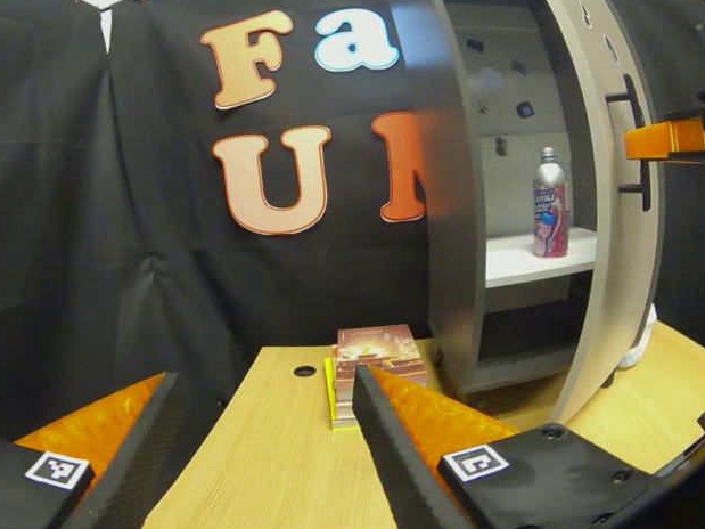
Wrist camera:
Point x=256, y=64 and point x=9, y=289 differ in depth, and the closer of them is point x=9, y=289.
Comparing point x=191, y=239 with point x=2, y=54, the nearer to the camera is point x=2, y=54.
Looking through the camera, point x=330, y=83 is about 88.3 centimeters away.
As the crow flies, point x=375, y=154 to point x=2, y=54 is 99.4 centimeters.
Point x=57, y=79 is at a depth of 57.1 centimeters.
